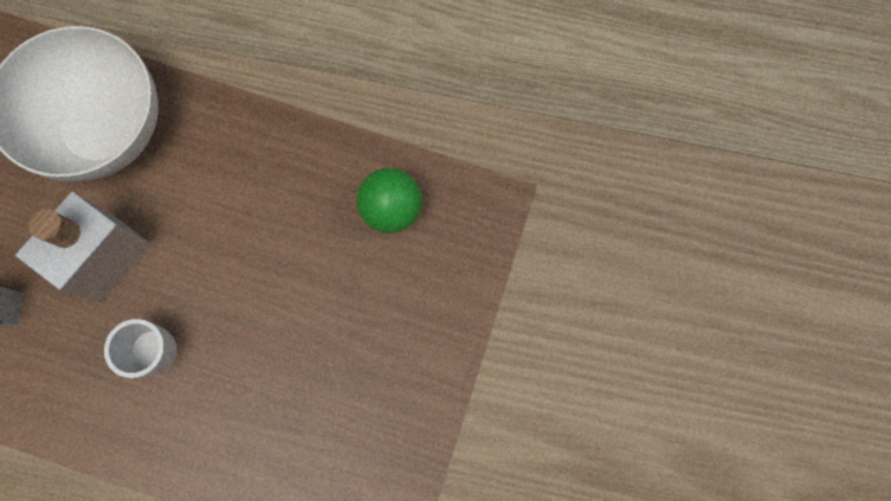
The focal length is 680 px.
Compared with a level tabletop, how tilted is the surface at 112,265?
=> 90°
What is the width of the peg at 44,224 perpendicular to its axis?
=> 23 mm
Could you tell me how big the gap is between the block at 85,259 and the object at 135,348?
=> 40 mm
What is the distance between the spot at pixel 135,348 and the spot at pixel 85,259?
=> 95 mm
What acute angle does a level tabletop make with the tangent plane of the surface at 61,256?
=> 0°
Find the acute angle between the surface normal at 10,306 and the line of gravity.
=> 90°
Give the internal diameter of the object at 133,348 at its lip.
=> 39 mm
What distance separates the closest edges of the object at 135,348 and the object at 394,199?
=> 186 mm
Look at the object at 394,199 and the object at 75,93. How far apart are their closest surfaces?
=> 182 mm
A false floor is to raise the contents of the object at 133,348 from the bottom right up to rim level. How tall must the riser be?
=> 38 mm
